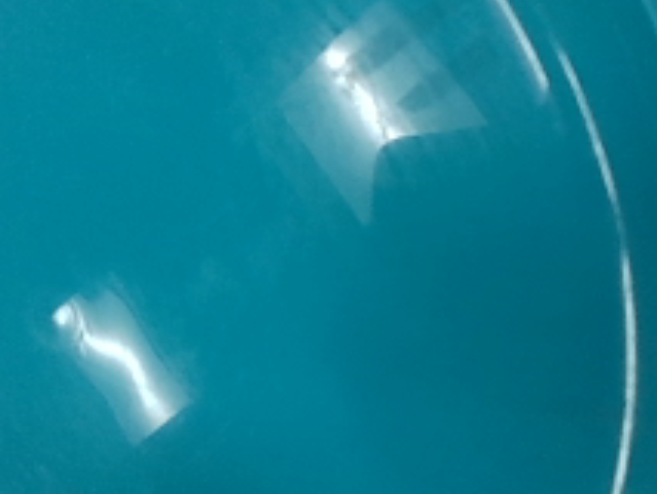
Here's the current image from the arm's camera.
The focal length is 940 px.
Estimate the real-world distance between point column 276, row 424 and point column 343, row 13.
5.1cm.
What depth does the camera see point column 340, row 155 at?
10.9cm.
Report the point-to-point distance between point column 504, row 316 and point column 408, row 384.
1.5cm.
Guess how far point column 408, row 384 is from the lens.
11.0cm.
Which of the two, point column 504, row 316 or point column 124, row 446, is further from the camera?
Point column 124, row 446.
Could you estimate how far point column 343, row 13 is from the camera?
10.7cm.
please estimate depth for point column 584, row 473
10.3cm.
Compute the depth of point column 276, row 424 in camera coordinates.
11.9cm.
